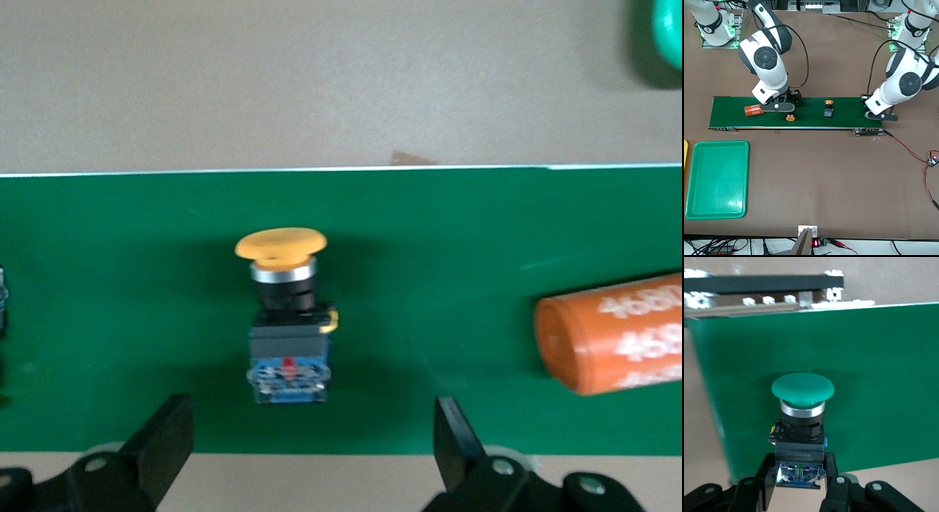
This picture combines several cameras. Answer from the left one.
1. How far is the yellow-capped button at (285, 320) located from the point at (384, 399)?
About 2.9 in, straight-line.
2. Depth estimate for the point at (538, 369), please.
Estimated at 8.1 in.
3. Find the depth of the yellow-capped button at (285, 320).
Somewhere near 7.0 in.
